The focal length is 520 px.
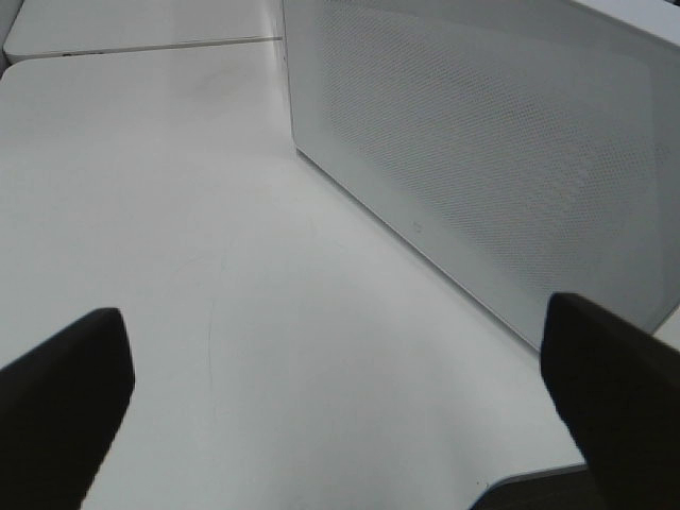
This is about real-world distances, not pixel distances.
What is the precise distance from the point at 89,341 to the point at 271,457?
27.6 cm

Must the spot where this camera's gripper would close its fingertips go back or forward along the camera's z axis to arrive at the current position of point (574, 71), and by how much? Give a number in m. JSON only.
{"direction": "forward", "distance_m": 0.137}

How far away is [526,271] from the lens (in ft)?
1.165

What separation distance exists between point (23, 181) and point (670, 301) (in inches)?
21.53

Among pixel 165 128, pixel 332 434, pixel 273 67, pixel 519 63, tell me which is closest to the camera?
pixel 519 63

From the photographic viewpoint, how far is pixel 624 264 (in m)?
0.289

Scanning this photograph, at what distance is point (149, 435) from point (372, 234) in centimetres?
23.7

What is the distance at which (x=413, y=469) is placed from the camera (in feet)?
1.123

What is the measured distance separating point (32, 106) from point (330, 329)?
0.446 meters

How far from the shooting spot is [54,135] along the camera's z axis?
0.566m

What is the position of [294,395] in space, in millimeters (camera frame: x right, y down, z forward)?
(-31, 117, 375)

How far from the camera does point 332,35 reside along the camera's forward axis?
398mm

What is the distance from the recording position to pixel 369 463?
345 mm

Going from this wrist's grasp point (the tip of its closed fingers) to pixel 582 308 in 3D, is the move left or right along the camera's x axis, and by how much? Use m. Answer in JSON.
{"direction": "right", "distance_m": 0.051}

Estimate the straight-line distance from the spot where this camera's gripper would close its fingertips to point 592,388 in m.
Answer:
0.053

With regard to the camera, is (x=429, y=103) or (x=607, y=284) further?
(x=429, y=103)

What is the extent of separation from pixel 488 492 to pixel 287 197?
297 mm

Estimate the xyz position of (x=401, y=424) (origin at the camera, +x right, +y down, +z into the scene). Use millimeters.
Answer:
(43, 132, 361)

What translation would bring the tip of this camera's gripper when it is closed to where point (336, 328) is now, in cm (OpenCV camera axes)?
(-0.1, 4.4, 28.9)

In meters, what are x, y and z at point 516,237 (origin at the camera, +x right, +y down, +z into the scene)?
(0.117, 0.004, 0.346)

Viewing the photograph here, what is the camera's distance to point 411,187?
1.351 ft

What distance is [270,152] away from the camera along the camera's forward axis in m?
0.545

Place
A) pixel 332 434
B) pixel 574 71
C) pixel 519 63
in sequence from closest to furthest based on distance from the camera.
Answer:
1. pixel 574 71
2. pixel 519 63
3. pixel 332 434

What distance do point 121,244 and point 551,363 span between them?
42.2 cm

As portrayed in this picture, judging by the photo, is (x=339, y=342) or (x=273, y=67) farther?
(x=273, y=67)

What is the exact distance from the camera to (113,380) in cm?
11.2

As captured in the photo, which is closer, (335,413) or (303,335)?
(335,413)
